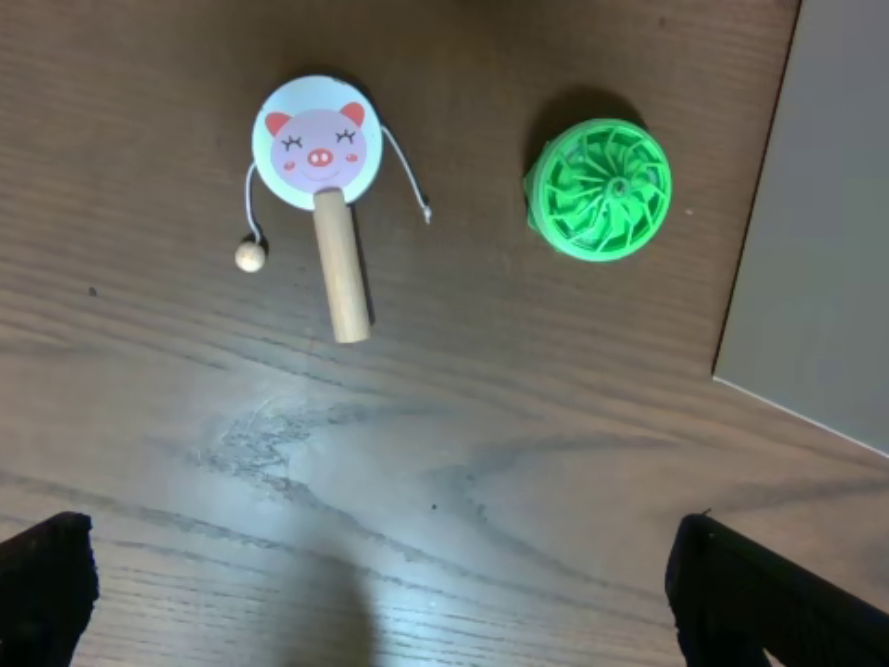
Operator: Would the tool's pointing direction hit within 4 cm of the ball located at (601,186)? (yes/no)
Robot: no
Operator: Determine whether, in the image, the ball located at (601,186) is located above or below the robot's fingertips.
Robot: above
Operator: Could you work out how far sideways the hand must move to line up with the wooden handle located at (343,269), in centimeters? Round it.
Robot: 1 cm left
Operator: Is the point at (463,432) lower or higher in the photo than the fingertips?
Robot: higher
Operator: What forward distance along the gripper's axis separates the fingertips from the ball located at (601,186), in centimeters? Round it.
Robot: roughly 15 cm
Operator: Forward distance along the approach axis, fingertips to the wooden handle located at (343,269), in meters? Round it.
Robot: roughly 0.15 m
